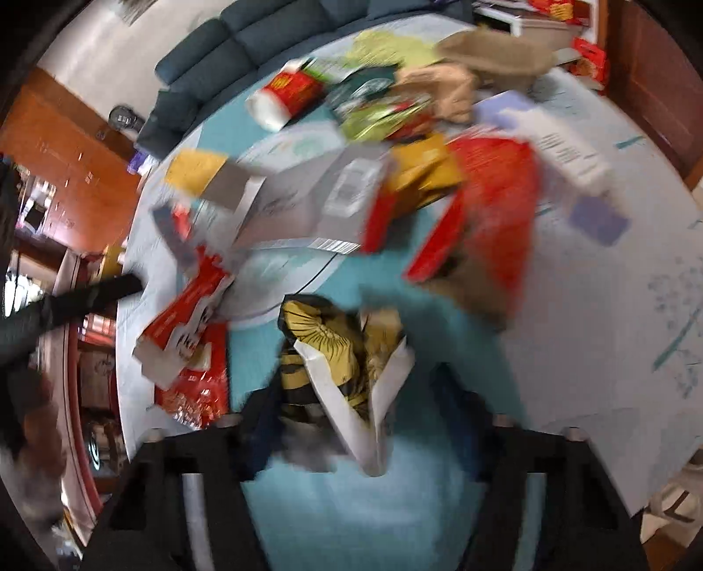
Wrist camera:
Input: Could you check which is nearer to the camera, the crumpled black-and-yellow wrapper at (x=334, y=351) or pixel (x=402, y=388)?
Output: the crumpled black-and-yellow wrapper at (x=334, y=351)
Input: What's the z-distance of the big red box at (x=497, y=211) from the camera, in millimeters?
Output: 86 millimeters
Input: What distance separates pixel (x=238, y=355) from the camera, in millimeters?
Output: 167 millimeters
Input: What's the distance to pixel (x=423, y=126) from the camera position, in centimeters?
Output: 14.7 centimeters
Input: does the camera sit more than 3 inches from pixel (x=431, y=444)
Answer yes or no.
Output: yes
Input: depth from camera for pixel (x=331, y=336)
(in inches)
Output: 3.8 inches
